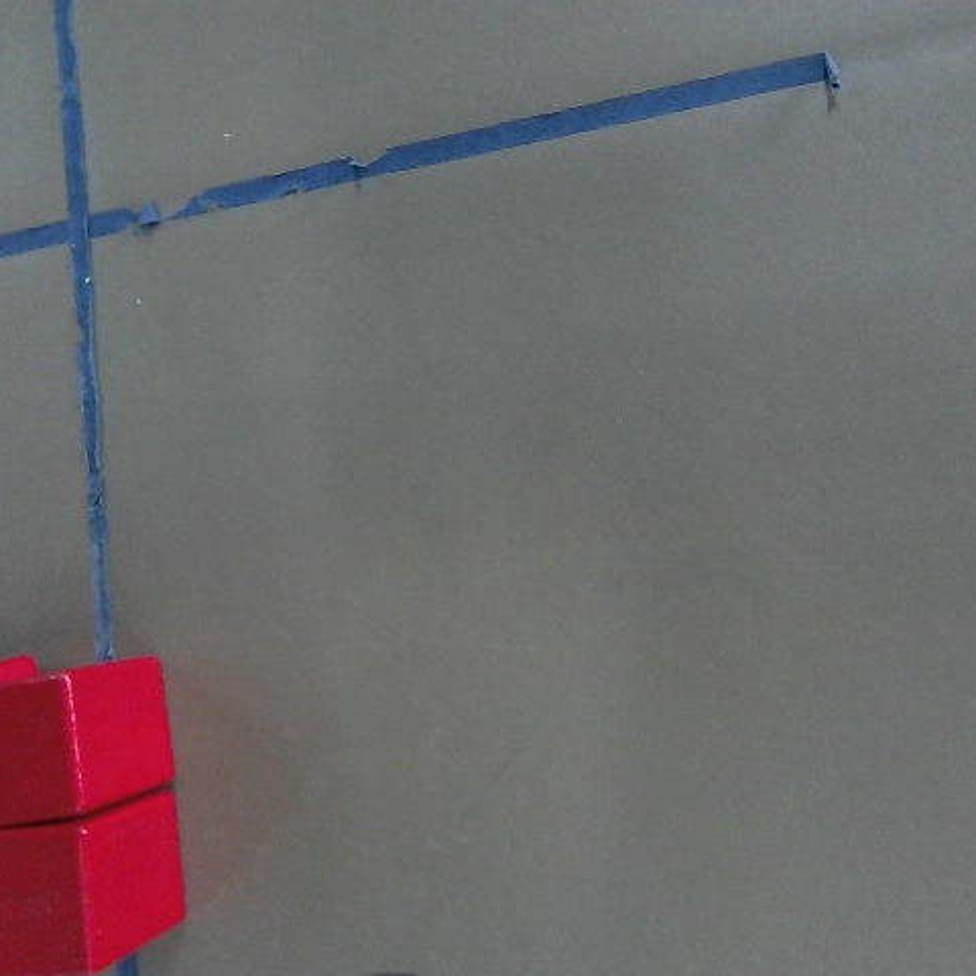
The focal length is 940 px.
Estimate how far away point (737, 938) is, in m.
0.320
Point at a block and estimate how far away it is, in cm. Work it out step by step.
Position in the image: (70, 743)
Edges: (52, 673), (73, 815)
Apparent size = √((73 - 52)² + (815 - 673)²) = 144 px
True size ≈ 4.9 cm
Distance from the camera = focal length × true size / apparent size = 940 × 4.9 / 144 = 32.0 cm
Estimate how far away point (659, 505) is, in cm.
33.5
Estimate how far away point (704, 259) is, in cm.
33.6
